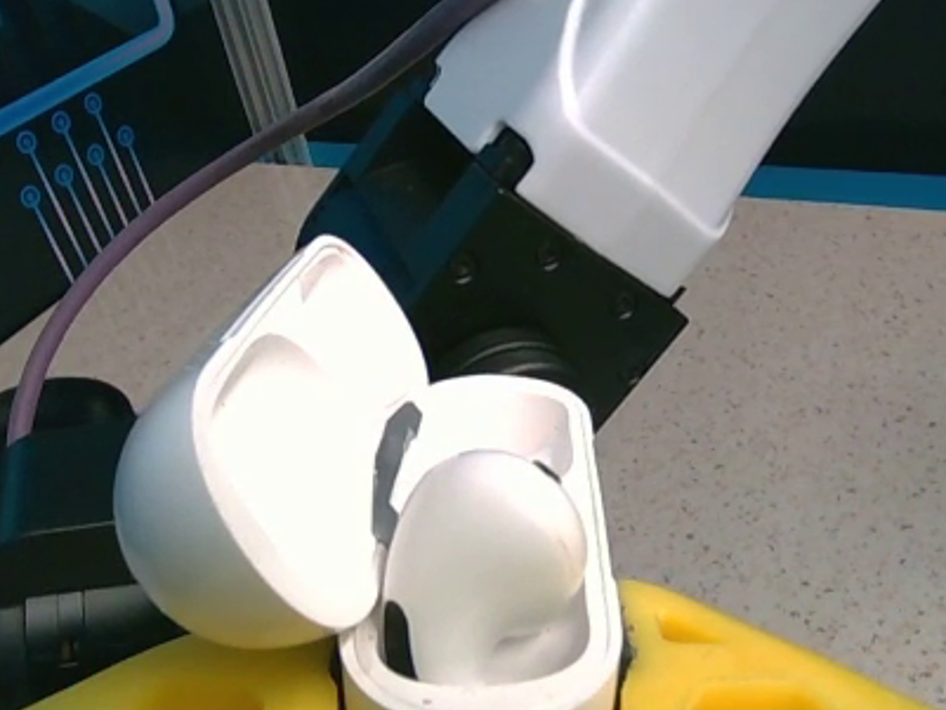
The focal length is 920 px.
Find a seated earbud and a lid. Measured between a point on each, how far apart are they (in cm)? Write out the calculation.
Seated earbud: pixel (487, 546), depth: about 7.5 cm
Lid: pixel (246, 468), depth: about 7.2 cm
Gap across the image: about 2.0 cm
Depth gap = 7.5 - 7.2 = 0.3 cm
Total distance = sqrt(gap across the image^2 + depth gap^2) = sqrt(2.0^2 + 0.3^2) = 2.0 cm
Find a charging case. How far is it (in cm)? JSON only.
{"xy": [246, 517], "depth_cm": 7.0}
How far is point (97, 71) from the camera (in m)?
0.77
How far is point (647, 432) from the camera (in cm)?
51.3
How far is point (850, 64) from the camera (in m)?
0.68
